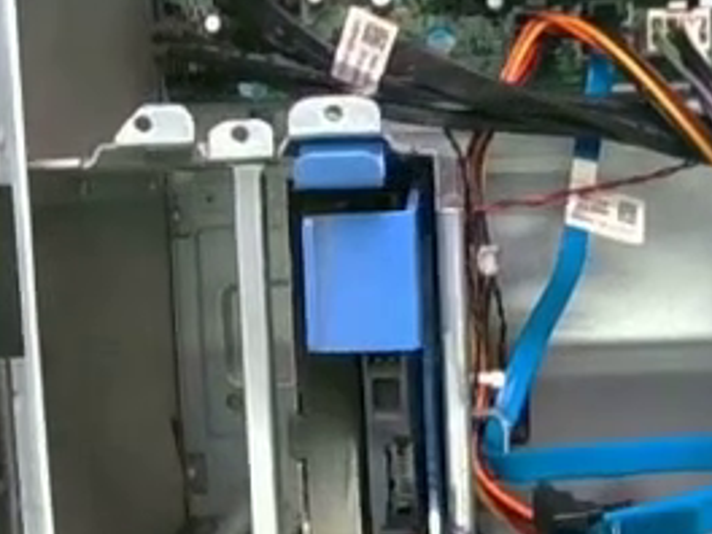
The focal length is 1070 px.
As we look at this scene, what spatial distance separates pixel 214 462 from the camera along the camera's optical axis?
14.48 inches

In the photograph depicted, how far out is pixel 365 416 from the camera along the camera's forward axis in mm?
212

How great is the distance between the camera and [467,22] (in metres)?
0.333

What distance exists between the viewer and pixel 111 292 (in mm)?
306

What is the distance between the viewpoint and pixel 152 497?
32.4 cm

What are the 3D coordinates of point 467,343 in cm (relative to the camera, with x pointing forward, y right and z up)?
(21.5, 2.3, -1.5)

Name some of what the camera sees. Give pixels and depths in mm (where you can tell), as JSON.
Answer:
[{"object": "disk", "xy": [354, 262], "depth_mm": 203}, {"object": "blue data cable", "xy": [656, 476]}]

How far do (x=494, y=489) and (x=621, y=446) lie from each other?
0.039 metres

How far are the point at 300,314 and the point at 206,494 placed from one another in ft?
0.581

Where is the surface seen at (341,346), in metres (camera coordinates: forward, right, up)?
(0.205, -0.002, -0.015)

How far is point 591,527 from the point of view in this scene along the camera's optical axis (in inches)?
6.28

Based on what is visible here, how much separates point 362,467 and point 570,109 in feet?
0.377

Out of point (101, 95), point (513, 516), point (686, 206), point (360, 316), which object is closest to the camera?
point (360, 316)

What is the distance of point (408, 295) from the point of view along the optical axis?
20.4 cm

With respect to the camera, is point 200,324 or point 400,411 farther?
point 200,324

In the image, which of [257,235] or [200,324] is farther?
[200,324]

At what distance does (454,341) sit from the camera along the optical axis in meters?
0.213

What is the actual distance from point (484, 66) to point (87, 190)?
4.95 inches
